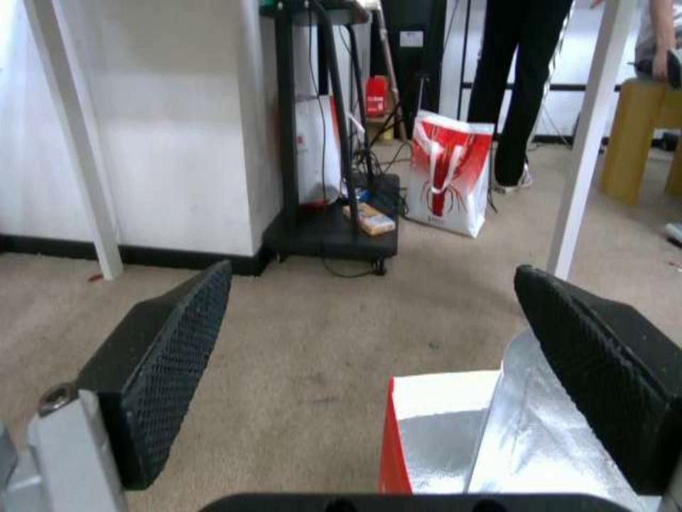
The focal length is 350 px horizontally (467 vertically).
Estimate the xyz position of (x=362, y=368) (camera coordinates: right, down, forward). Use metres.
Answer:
(0.042, 0.175, 0.732)

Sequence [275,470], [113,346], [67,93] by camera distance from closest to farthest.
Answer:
[113,346]
[275,470]
[67,93]

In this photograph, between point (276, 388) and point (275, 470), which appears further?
point (276, 388)

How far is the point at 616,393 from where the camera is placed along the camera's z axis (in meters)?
0.08

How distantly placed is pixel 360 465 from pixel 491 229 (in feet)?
3.23

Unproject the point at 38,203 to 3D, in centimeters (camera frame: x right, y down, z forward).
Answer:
(-94.9, -13.0, 106.5)

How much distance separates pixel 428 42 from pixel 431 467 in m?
2.62

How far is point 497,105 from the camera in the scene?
170.3 centimetres

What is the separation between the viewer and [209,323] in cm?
10.1

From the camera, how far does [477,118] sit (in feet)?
5.75

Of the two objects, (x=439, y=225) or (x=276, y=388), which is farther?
(x=439, y=225)

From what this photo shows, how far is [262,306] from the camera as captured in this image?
2.958 ft

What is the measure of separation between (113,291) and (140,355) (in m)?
1.08

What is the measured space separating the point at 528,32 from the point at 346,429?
1.49 metres

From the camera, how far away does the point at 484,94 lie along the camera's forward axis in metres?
1.70

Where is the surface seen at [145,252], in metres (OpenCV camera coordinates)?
(-0.605, -0.015, 1.053)

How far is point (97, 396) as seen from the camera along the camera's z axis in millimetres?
67

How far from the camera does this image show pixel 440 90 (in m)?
2.62

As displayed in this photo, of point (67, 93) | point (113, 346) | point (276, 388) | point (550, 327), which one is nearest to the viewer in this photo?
point (113, 346)

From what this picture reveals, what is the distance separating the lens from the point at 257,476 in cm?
53.5

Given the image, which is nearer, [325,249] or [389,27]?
[325,249]

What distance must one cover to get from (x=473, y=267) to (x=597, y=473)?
0.80 m

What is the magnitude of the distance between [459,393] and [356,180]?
126.2 cm
